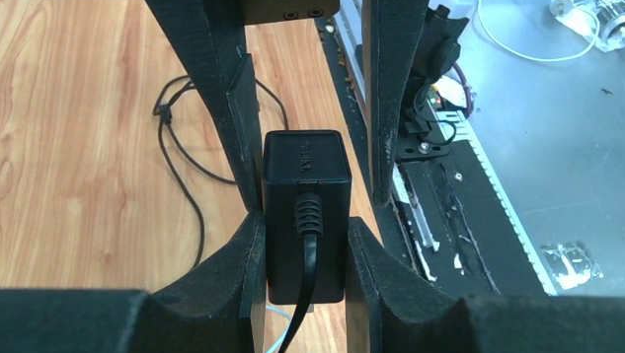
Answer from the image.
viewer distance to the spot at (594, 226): 485 mm
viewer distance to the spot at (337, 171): 124 mm
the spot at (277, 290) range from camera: 81 mm
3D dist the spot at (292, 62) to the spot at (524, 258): 365 mm
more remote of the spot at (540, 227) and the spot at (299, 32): the spot at (299, 32)
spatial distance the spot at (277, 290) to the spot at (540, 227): 471 mm
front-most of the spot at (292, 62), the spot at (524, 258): the spot at (524, 258)
